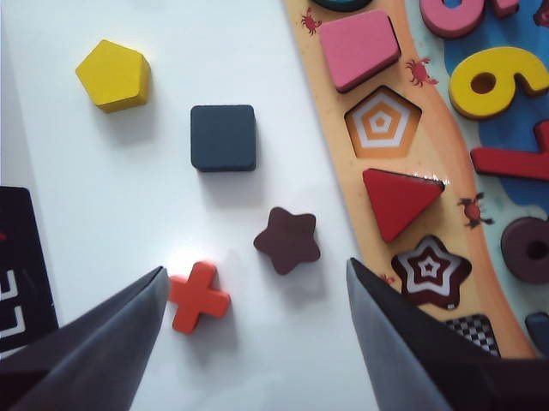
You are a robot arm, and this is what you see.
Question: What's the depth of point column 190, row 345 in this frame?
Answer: The camera is 21.1 centimetres from point column 190, row 345.

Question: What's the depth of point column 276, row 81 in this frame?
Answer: The camera is 21.4 centimetres from point column 276, row 81.

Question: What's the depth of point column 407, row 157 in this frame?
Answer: The camera is 19.3 centimetres from point column 407, row 157.

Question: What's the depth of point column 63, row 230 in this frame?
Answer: The camera is 21.3 centimetres from point column 63, row 230.

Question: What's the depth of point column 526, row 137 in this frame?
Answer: The camera is 17.7 centimetres from point column 526, row 137.

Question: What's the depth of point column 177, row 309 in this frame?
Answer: The camera is 19.7 centimetres from point column 177, row 309.

